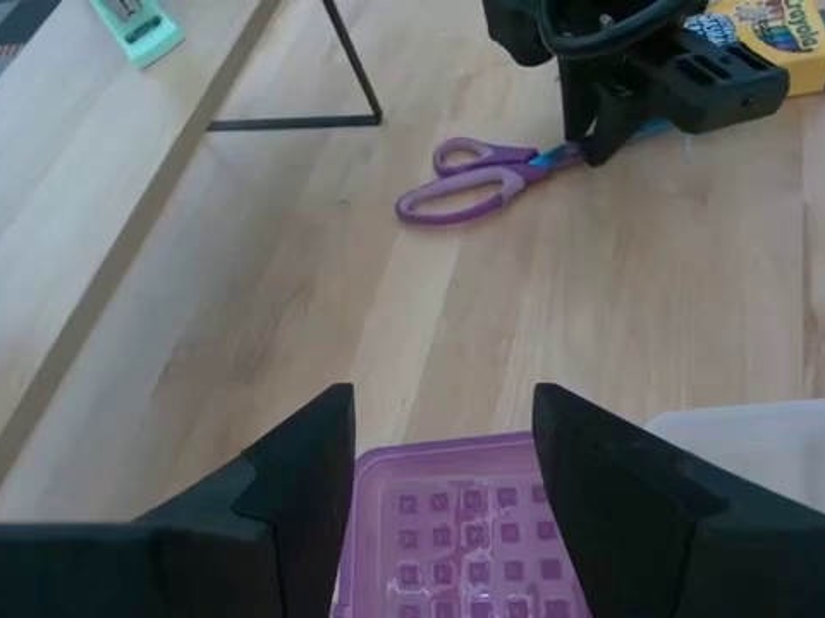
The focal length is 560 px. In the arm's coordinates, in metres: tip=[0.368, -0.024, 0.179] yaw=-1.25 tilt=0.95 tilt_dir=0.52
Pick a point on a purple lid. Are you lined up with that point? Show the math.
Purple lid: at (461, 541)
Spot straight below the gripper: (526, 561)
Gap right in the picture: about -0.029 m
Gap up in the picture: about 0.011 m
Picture right, in the arm's axes = (cos(yaw), sin(yaw)) = (cos(-1.25), sin(-1.25)) = (0.315, -0.949)
Picture up, in the arm's axes = (-sin(yaw), cos(yaw)) = (0.949, 0.315)
Move = gap right * picture right + gap up * picture up = -0.029 * (0.315, -0.949) + 0.011 * (0.949, 0.315) = (0.001, 0.031) m
Goal = tip + move = (0.368, -0.024) + (0.001, 0.031) = (0.369, 0.007) m
Distance to move = sqrt(0.001^2 + 0.031^2) = 0.031 m
Lined up (within 0.02 m)? 0.031 >= 0.02, so no
